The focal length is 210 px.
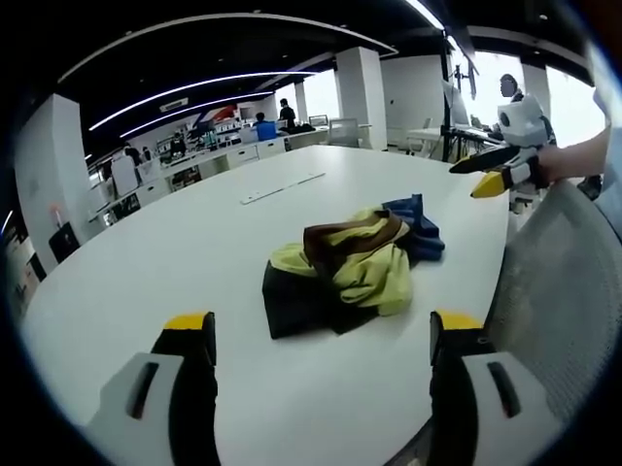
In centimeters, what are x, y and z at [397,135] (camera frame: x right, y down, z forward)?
(188.2, -228.6, 442.5)

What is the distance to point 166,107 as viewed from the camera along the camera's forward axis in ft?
11.948

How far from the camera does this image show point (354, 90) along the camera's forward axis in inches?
141.19

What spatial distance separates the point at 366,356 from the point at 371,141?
441.8 cm

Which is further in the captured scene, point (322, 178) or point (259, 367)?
point (322, 178)

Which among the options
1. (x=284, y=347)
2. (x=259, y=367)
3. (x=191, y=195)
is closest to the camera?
(x=259, y=367)

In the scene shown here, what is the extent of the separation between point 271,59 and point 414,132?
392.7cm

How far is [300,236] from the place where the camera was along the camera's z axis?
369 mm

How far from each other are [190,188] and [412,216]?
940 millimetres

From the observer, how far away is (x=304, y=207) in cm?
47.2

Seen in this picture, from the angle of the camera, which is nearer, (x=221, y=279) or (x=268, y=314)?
(x=268, y=314)

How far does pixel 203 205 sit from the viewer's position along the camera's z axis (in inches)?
23.53

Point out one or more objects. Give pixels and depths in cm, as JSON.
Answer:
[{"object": "white table", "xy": [146, 252], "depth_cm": 39.8}, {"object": "thin white strip", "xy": [282, 186], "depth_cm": 60.8}, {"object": "crumpled garment", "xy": [350, 268], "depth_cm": 21.7}]

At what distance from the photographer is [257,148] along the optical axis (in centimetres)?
231.1

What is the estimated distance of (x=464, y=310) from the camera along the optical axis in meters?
0.183

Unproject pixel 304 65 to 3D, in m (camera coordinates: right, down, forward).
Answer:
(-0.401, -4.163, 4.008)

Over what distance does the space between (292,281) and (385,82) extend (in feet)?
18.069

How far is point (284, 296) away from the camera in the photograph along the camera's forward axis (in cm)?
22.2
